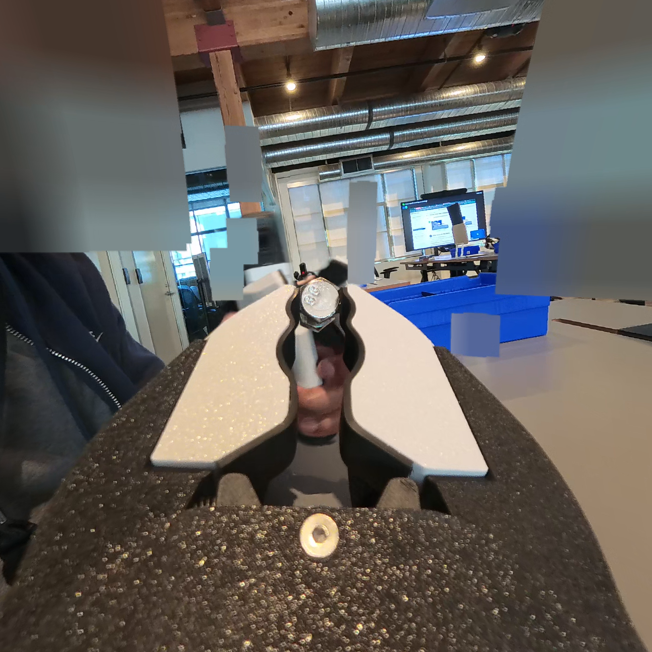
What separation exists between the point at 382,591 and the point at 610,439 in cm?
33.3

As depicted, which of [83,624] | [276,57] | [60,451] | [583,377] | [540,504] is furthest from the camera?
[276,57]

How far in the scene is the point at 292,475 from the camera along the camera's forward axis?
0.299 meters

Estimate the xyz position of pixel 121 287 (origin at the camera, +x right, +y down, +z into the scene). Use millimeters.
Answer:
(-1901, -365, 2923)

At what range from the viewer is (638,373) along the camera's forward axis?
0.388 metres

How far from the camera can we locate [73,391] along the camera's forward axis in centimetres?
27.6

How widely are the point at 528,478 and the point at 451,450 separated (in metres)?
0.014

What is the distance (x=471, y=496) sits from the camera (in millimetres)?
63

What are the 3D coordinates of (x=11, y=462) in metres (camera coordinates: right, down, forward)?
(-0.211, 0.090, 0.215)

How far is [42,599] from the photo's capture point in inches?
1.83

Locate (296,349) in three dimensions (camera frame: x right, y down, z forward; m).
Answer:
(-0.023, 0.017, 0.242)

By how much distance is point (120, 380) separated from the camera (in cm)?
31.8

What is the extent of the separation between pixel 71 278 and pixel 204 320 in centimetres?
464.7

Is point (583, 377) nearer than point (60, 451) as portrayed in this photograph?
No

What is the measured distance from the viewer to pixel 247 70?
3.767 meters

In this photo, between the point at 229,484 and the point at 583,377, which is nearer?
the point at 229,484

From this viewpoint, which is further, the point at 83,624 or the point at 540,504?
the point at 540,504

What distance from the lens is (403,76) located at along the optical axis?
14.371 ft

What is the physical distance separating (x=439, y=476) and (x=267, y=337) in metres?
0.057

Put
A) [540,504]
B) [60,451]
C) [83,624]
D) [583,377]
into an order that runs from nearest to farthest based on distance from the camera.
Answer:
[83,624] → [540,504] → [60,451] → [583,377]

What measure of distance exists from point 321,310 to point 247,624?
9.8 cm

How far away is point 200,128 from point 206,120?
0.126m

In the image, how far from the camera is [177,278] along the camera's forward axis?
4.245m
